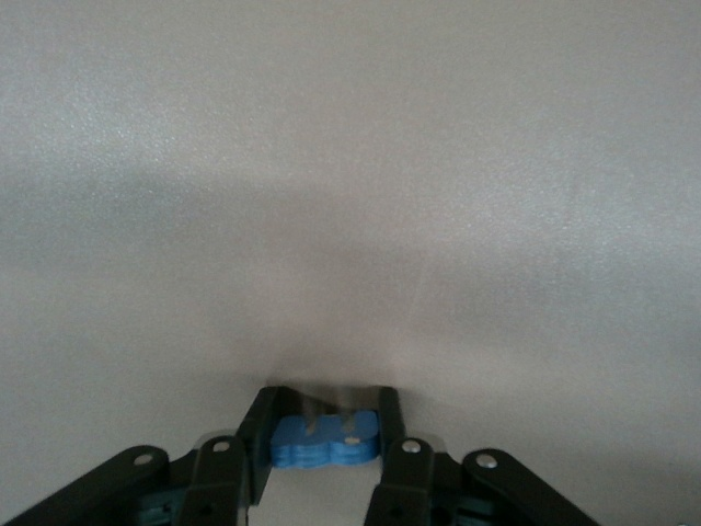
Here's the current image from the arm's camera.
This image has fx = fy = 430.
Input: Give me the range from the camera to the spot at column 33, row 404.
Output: approx. 15.4 cm
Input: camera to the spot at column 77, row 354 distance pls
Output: approx. 15.2 cm
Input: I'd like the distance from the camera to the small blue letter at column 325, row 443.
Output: approx. 13.4 cm
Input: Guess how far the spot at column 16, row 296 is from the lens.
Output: approx. 14.9 cm
